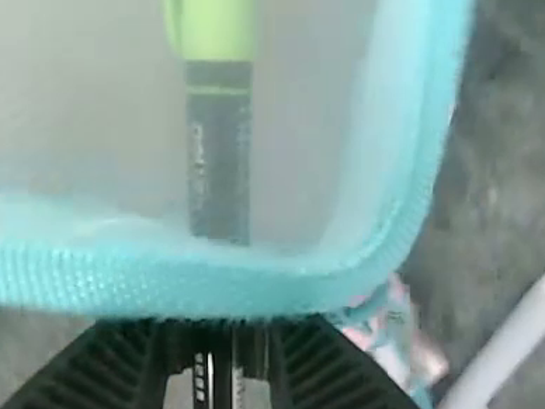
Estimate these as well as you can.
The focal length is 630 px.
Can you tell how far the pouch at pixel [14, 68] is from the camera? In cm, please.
16.1 cm
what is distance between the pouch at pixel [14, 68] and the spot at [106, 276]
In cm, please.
8.3 cm
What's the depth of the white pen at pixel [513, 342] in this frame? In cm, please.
21.5 cm
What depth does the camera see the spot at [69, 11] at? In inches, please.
6.2 in
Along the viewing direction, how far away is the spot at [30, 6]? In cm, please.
15.6 cm
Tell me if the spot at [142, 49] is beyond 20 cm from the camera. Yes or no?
No
